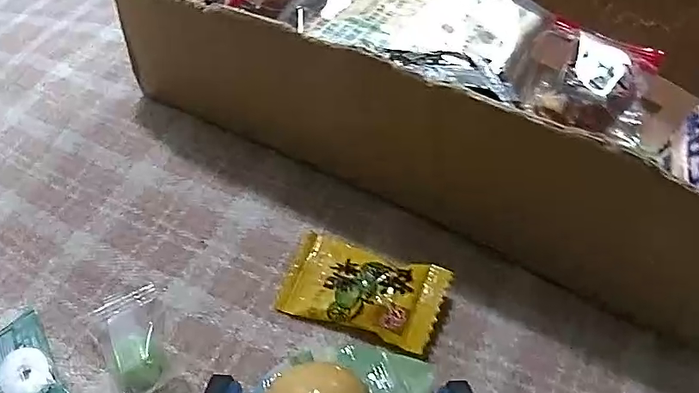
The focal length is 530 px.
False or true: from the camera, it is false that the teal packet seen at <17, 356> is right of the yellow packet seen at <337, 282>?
True.
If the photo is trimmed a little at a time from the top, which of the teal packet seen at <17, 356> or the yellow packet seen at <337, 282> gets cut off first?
The yellow packet.
